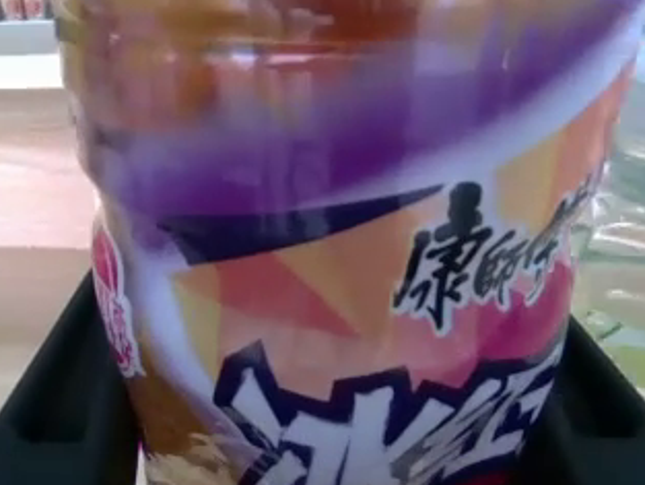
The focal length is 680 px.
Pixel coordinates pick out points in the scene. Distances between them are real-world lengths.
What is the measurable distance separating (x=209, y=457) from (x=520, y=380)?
0.038m

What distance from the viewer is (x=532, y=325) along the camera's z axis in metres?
0.077

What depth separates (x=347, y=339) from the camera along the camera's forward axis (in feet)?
0.229

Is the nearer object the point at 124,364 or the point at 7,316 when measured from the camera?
the point at 124,364

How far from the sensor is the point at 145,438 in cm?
8.9

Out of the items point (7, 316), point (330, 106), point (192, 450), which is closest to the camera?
point (330, 106)

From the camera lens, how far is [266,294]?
0.068m

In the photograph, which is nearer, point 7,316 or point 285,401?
point 285,401

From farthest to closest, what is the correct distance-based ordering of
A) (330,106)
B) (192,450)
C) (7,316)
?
(7,316)
(192,450)
(330,106)

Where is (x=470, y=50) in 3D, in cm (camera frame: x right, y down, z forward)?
(1.2, -1.6, 5.9)

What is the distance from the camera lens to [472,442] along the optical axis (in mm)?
81

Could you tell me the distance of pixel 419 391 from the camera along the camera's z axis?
2.91 inches

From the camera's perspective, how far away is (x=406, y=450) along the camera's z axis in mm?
78

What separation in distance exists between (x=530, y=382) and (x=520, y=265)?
0.68 inches

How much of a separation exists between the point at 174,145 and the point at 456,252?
0.030 meters

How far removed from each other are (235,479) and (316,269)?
0.102 feet

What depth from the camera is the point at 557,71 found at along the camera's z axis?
0.208 feet

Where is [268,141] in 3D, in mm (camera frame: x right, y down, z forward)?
(-5, -9, 61)

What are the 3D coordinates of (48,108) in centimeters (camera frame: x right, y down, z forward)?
(-20.9, -10.2, 49.4)

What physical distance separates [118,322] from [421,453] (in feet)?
0.127

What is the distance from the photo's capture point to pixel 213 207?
65 millimetres

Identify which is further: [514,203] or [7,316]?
[7,316]
